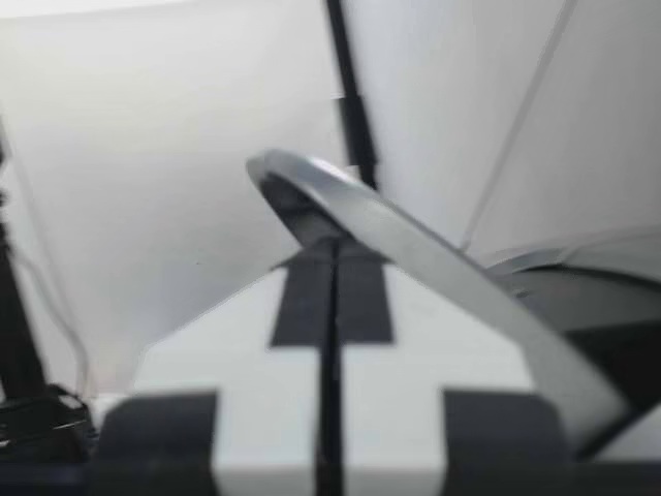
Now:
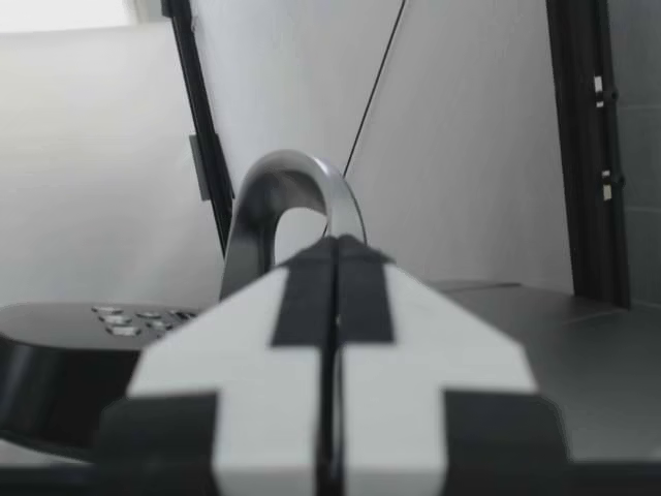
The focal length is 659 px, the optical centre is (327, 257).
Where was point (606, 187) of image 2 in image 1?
out of view
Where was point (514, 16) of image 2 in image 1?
out of view
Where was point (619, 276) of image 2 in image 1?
out of view
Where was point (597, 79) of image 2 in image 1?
out of view
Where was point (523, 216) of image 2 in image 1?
out of view
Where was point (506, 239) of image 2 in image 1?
out of view
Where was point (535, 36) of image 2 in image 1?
out of view
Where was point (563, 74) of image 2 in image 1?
out of view
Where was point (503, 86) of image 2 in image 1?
out of view
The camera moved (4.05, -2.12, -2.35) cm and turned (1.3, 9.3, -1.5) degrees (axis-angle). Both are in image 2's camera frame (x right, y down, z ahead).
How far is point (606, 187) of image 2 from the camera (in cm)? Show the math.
Same point in image 1: out of view, so can't triangulate
Depth by eye: about 31.5 cm
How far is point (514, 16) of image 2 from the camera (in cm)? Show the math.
Same point in image 1: out of view, so can't triangulate
Depth by eye: about 35.3 cm
